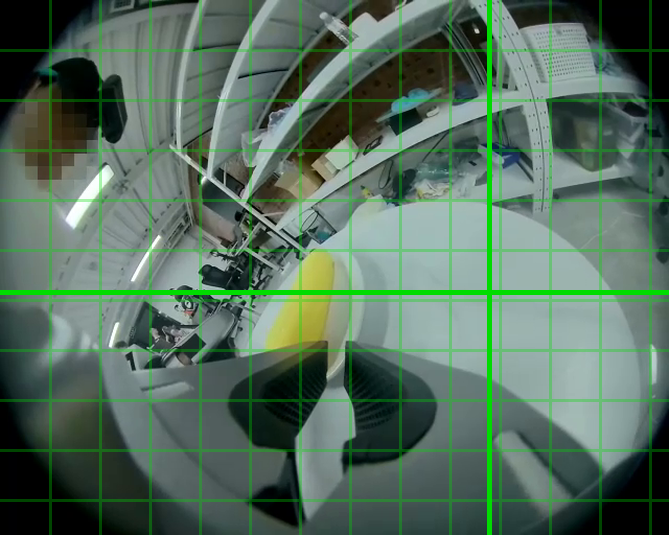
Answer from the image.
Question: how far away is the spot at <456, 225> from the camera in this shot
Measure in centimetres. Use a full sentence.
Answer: In camera coordinates, the spot at <456, 225> has a depth of 12.6cm.

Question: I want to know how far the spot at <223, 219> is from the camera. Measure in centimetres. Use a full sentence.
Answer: The picture puts the spot at <223, 219> at a depth of 308.5cm.

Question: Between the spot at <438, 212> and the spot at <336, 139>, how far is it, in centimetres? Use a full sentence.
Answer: Measured point to point, the spot at <336, 139> and the spot at <438, 212> are 141.0cm apart.

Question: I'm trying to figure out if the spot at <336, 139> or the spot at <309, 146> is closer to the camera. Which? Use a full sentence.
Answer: Between the spot at <309, 146> and the spot at <336, 139>, the nearer to the camera turns out to be the spot at <309, 146>.

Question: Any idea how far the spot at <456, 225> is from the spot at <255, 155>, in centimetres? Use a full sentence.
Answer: The spot at <456, 225> and the spot at <255, 155> are 127.0cm apart.

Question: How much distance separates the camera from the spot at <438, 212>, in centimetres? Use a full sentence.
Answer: From where the picture was taken, the spot at <438, 212> is about 14.9cm away.

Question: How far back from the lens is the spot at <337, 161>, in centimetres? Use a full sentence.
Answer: The camera's distance to the spot at <337, 161> comes out to 79.4cm.

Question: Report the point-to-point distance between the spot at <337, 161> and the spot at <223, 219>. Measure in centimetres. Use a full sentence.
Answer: A string stretched from the spot at <337, 161> to the spot at <223, 219> would measure 349.9cm.

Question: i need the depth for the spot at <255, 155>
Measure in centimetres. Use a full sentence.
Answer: In camera coordinates, the spot at <255, 155> has a depth of 90.2cm.

